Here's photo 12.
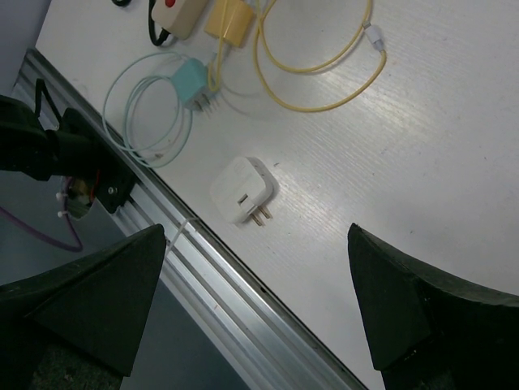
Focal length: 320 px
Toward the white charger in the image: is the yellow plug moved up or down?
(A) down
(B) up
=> A
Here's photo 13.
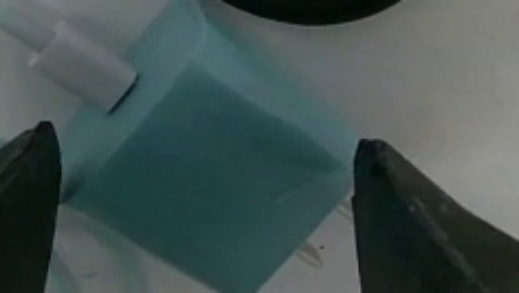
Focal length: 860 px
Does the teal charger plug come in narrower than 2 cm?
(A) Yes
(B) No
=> B
